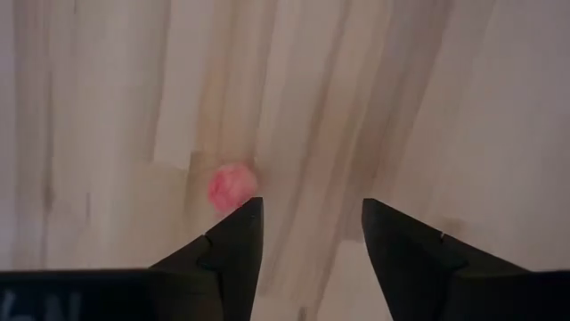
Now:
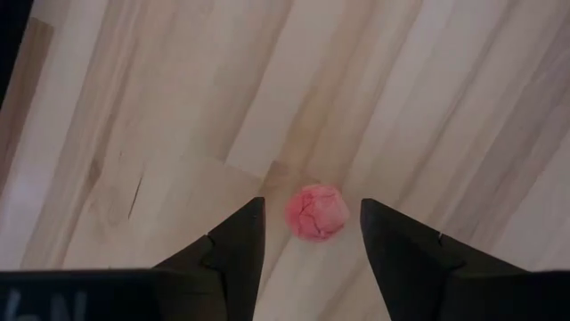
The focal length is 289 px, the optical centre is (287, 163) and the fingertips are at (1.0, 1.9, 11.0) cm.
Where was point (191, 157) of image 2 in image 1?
[123, 163]
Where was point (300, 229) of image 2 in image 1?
[219, 205]
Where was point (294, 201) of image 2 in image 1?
[212, 183]
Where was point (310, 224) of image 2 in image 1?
[224, 198]
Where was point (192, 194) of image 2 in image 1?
[133, 194]
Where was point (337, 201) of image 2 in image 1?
[245, 175]
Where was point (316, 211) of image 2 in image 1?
[227, 187]
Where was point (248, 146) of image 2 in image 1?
[168, 144]
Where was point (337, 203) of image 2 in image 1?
[245, 177]
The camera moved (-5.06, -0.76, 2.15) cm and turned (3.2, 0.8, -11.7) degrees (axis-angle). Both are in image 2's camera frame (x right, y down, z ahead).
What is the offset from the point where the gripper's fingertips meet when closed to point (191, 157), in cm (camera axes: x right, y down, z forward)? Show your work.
Match in image 1: (123, 163)
Lens distortion: small
With the camera's turn undone = (123, 163) rotated by (-3.2, -0.8, 11.7) degrees = (120, 145)
Disparity in x = 120 - 191 = -71 px
Pixels from centre = 120 - 287 = -167 px
Depth = (focal length × move right - pixels from centre × move ahead) / disparity = (289 × (-5.06) - (-167) × 2.15) / (-71) = (-1462.34 - (-359.05)) / (-71) = -1103.29 / (-71) = 15.5 cm
Right of the camera = (x - centre x) × depth / focal length = (191 - 287) × 15.5 / 289 = -5.1 cm
Down from the camera = (y - centre y) × depth / focal length = (157 - 163) × 15.5 / 289 = -0.3 cm
Offset = (right, down, depth) - fingertips = (-5.1, -0.3, 15.5) - (1.0, 1.9, 11.0) = (-6.1, -2.2, 4.5) cm
Between the fingers? no
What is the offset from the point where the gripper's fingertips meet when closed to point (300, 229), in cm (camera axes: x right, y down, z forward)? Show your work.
Match in image 1: (219, 205)
Lens distortion: small
With the camera's turn undone = (219, 205) rotated by (-3.2, -0.8, 11.7) degrees = (205, 206)
Disparity in x = 205 - 300 = -95 px
Pixels from centre = 205 - 287 = -82 px
Depth = (focal length × move right - pixels from centre × move ahead) / disparity = (289 × (-5.06) - (-82) × 2.15) / (-95) = (-1462.34 - (-176.3)) / (-95) = -1286.04 / (-95) = 13.5 cm
Right of the camera = (x - centre x) × depth / focal length = (300 - 287) × 13.5 / 289 = 0.6 cm
Down from the camera = (y - centre y) × depth / focal length = (229 - 163) × 13.5 / 289 = 3.1 cm
Offset = (right, down, depth) - fingertips = (0.6, 3.1, 13.5) - (1.0, 1.9, 11.0) = (-0.4, 1.2, 2.5) cm
Between the fingers? no
